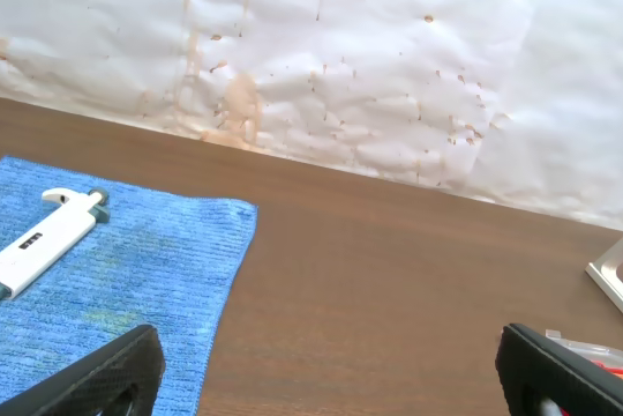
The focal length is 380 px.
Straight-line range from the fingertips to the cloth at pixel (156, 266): 28.1 cm.
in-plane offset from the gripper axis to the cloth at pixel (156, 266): 16.1 cm to the left, then 12.1 cm down.
